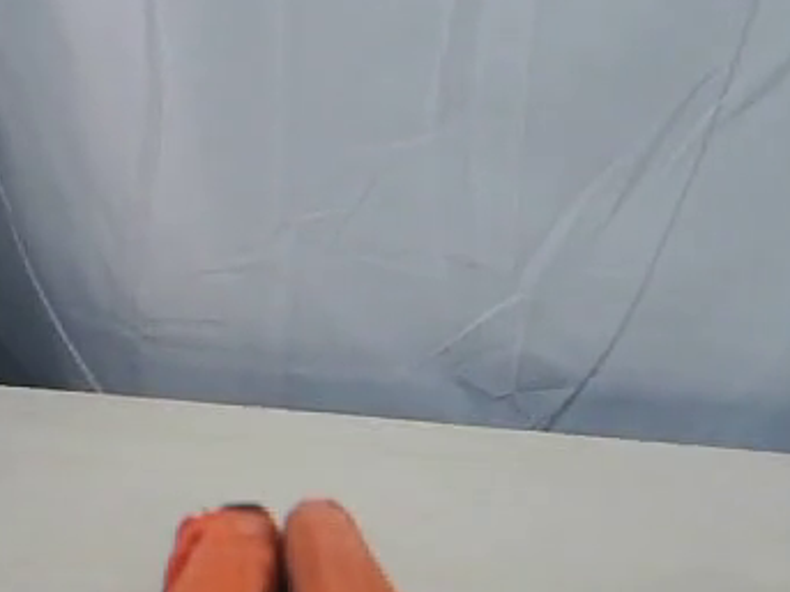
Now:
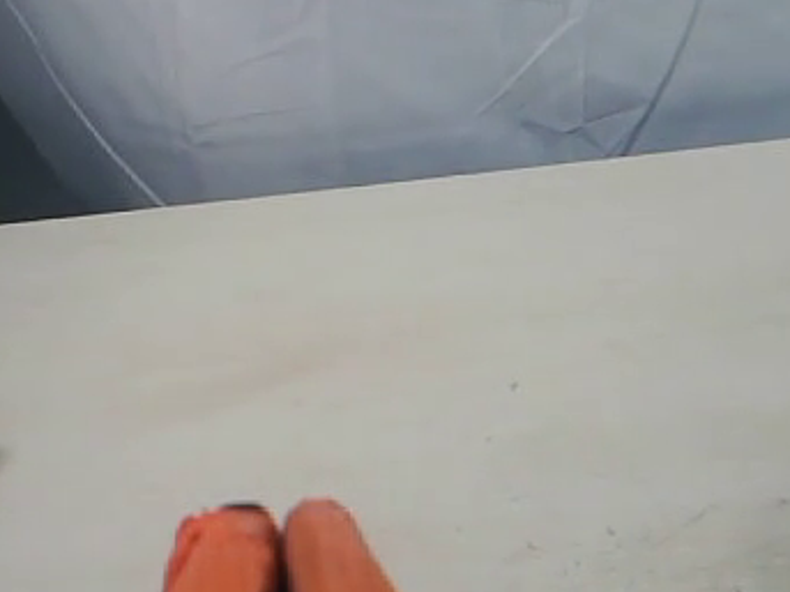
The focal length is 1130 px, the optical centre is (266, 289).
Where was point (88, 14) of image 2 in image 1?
[68, 197]
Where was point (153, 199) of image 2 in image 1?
[91, 383]
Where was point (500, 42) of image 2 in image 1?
[450, 302]
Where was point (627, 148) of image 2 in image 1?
[550, 424]
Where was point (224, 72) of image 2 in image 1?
[186, 277]
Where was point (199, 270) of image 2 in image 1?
[126, 467]
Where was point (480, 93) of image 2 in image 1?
[423, 344]
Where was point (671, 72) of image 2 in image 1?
[601, 361]
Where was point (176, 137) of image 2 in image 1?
[126, 327]
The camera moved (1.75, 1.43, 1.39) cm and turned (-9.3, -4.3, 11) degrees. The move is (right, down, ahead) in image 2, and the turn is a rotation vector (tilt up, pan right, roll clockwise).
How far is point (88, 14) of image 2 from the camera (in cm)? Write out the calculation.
Match in image 1: (68, 197)
Lens distortion: small
With the camera's turn undone = (68, 197) rotated by (9.3, 4.3, -11) degrees = (119, 44)
Parallax in x = 119 - 88 = 31 px
Pixels from centre = 119 - 266 = -147 px
Depth = (focal length * move right - pixels from centre * move ahead) / parallax = (1130 * 1.75 - (-147) * 1.39) / 31 = (1977.5 - (-204.33)) / 31 = 2181.83 / 31 = 70.4 cm
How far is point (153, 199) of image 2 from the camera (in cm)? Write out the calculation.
Match in image 1: (91, 383)
Lens distortion: small
With the camera's turn undone = (91, 383) rotated by (9.3, 4.3, -11) degrees = (180, 223)
Parallax in x = 180 - 153 = 27 px
Pixels from centre = 180 - 266 = -86 px
Depth = (focal length * move right - pixels from centre * move ahead) / parallax = (1130 * 1.75 - (-86) * 1.39) / 27 = (1977.5 - (-119.54)) / 27 = 2097.04 / 27 = 77.7 cm
